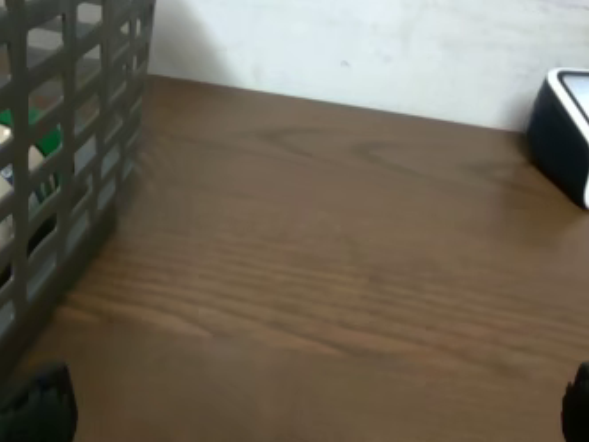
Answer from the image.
Give me the depth of the point at (x=31, y=63). Give it in cm.
=> Approx. 20.6 cm
the point at (x=346, y=302) vs the point at (x=199, y=192), which is further away
=> The point at (x=199, y=192)
Work out which of the point at (x=336, y=284) and the point at (x=59, y=91) is closer to the camera.
=> The point at (x=59, y=91)
How far away from the viewer does the point at (x=213, y=421) sit in cm?
=> Approx. 28.1 cm
Work out how far the point at (x=229, y=437) is from the camera's viewpoint. Give it in cm.
=> Approx. 27.5 cm
How far does the point at (x=31, y=63) sit from the point at (x=336, y=284) in cm?
=> Approx. 22.8 cm
